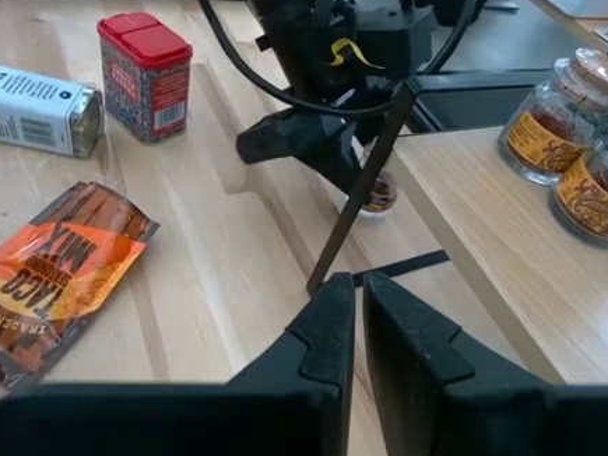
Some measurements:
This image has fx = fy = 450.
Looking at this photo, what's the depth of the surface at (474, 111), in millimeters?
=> 241 millimeters.
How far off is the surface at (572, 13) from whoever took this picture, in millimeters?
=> 922 millimeters.
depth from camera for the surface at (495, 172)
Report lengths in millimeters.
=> 228 millimeters.
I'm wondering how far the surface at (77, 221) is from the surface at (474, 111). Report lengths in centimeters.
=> 25.0 centimeters.
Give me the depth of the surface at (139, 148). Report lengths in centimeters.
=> 37.8 centimeters.
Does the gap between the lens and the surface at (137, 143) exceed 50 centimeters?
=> No.
